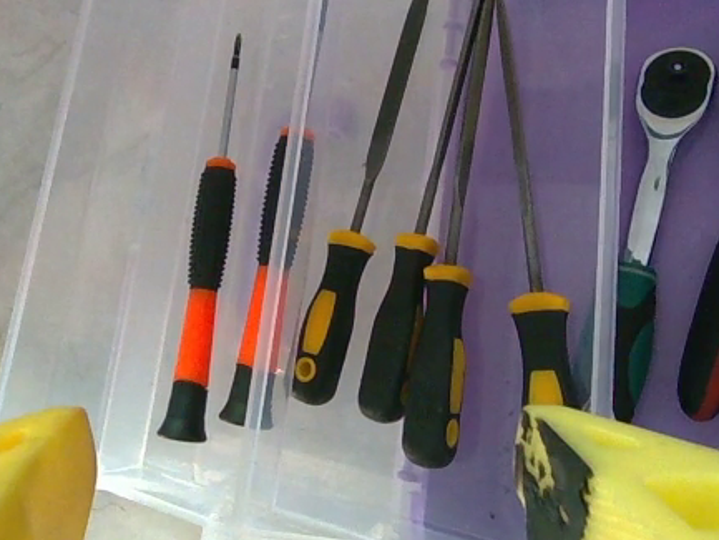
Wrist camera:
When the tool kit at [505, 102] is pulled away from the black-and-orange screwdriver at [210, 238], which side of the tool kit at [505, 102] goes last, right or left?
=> left
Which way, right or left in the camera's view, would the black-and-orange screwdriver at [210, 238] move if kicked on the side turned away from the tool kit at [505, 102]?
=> right
